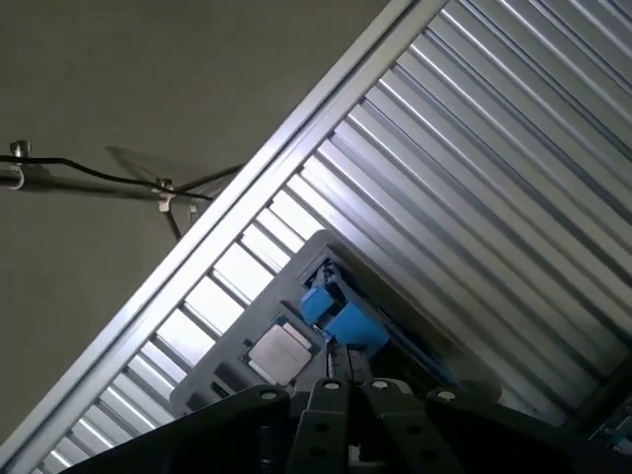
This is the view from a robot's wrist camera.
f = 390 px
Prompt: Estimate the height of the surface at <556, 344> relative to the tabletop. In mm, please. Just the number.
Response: 0

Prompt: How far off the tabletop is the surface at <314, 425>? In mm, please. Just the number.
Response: 255

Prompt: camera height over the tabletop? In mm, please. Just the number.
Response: 339

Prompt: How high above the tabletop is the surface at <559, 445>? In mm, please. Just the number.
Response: 261

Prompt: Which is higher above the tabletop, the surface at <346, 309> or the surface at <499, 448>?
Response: surface at <499, 448>

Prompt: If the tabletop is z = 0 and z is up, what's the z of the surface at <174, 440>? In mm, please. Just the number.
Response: 260

